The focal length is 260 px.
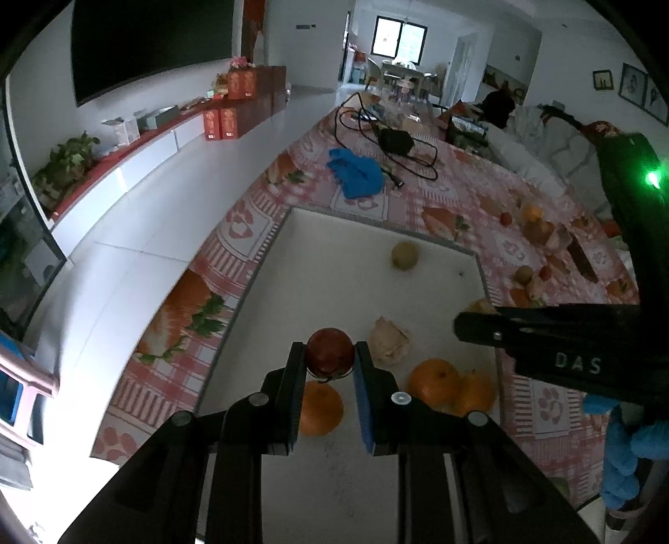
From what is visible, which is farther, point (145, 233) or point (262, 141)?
point (262, 141)

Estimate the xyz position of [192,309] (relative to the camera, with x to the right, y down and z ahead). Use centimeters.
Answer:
(-11.0, 1.9, 18.9)

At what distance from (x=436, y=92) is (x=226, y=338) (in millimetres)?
6087

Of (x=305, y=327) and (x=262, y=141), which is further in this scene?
(x=262, y=141)

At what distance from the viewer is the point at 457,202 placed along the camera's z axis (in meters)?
0.377

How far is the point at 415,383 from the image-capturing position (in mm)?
163

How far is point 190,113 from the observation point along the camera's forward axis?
4.726 feet

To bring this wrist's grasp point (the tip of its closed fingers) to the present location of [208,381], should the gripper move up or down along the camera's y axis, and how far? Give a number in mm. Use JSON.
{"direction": "down", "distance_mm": 25}

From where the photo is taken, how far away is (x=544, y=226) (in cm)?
32.8

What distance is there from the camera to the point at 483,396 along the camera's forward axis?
0.497 ft

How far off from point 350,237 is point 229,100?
229.6cm

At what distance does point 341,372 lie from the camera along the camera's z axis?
0.358 ft

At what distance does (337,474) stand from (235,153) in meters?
1.891

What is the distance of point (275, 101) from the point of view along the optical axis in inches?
84.46

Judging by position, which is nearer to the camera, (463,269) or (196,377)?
(196,377)

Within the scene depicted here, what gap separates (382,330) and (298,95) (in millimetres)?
3982

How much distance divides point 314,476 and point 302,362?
9.8cm

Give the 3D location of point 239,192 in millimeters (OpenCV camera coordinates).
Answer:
(-480, -506, 1275)

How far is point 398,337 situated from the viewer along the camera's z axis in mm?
183

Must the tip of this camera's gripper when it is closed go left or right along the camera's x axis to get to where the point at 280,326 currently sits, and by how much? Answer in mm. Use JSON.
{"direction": "left", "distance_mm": 38}

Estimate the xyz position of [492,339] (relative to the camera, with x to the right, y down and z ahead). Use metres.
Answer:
(0.092, 0.030, 0.121)

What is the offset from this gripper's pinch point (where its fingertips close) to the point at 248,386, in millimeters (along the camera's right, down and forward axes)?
(-57, 38, 40)

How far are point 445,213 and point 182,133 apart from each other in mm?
1910

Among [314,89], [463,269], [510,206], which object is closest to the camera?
[463,269]

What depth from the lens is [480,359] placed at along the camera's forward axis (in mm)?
194

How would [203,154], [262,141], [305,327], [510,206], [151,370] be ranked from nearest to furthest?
[151,370], [305,327], [510,206], [203,154], [262,141]

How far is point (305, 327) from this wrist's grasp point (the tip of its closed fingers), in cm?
7.8
